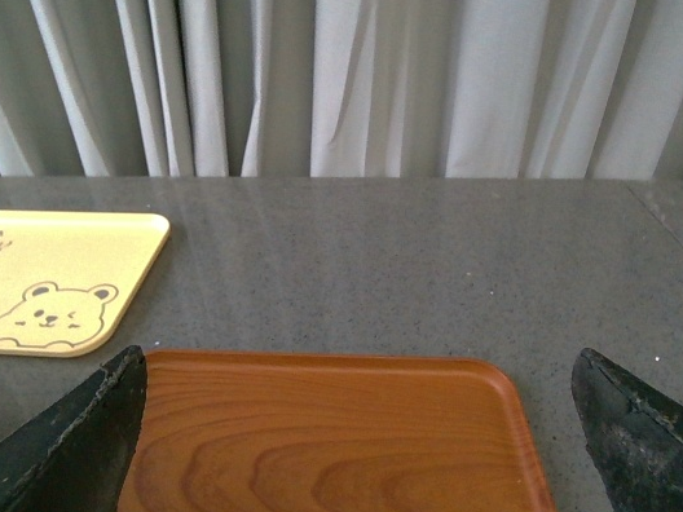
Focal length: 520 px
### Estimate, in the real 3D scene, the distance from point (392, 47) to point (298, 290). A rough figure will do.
Measured in 3D, the distance from point (392, 47) to point (298, 290) is 31 cm.

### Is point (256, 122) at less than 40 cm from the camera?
nope

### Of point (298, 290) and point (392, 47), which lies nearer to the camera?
Point (298, 290) and point (392, 47) differ in depth, and the closer of them is point (298, 290).

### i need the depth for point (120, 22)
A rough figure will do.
Relative to the camera, point (120, 22) sits at a depth of 58 cm.

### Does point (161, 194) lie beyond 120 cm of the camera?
nope

